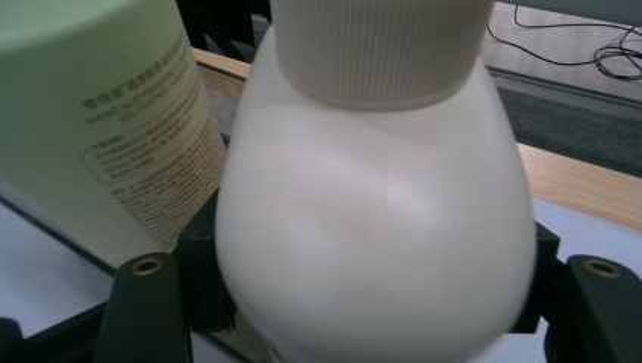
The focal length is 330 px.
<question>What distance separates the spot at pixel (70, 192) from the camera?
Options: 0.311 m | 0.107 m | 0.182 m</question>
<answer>0.107 m</answer>
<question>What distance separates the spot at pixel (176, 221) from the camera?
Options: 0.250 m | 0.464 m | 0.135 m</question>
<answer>0.135 m</answer>
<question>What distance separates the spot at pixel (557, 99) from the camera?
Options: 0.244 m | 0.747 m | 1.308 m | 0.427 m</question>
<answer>1.308 m</answer>
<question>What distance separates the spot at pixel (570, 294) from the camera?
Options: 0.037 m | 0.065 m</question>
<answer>0.065 m</answer>
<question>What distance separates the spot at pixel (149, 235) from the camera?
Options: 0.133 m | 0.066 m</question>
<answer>0.133 m</answer>
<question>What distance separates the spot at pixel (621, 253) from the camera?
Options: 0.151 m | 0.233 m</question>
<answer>0.233 m</answer>
